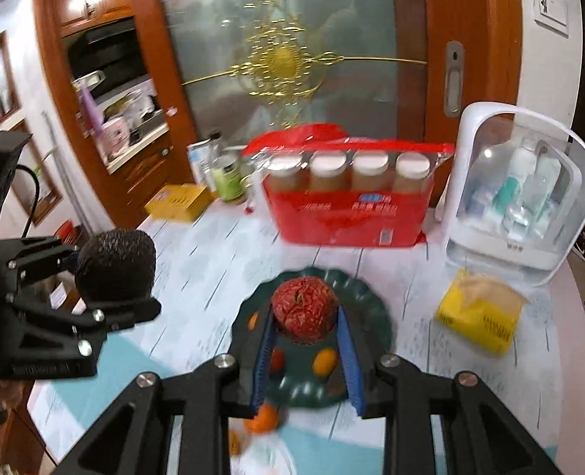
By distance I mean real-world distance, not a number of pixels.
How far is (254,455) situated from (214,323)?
23.6cm

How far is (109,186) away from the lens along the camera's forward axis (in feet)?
3.73

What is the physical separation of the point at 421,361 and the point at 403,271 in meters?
0.17

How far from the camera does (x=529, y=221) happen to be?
292mm

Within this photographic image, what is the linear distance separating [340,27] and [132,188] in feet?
4.63

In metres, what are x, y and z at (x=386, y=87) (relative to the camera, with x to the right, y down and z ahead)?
(0.195, -0.321, 0.466)

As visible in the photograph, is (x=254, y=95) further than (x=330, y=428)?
Yes

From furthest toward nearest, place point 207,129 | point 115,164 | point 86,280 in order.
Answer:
point 115,164 → point 207,129 → point 86,280

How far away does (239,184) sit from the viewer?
64.4cm

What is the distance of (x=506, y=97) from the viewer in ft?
1.12

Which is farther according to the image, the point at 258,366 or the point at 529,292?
the point at 529,292

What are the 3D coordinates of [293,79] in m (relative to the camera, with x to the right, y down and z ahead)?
(-0.001, -0.347, 0.505)

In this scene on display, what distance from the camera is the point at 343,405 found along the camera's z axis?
30.1 cm

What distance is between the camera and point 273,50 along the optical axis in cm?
47.0

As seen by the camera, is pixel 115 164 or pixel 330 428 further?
pixel 115 164

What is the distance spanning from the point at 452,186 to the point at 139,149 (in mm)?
1592

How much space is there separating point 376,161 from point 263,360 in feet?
1.15

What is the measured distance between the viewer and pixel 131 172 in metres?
1.32

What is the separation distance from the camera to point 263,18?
1.391 ft

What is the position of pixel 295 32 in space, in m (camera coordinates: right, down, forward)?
(0.001, -0.432, 0.429)

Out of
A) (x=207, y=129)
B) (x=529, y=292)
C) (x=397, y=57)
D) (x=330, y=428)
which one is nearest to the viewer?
(x=330, y=428)

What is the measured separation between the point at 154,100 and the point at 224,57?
1.65m

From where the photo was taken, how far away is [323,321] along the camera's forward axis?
0.380 ft
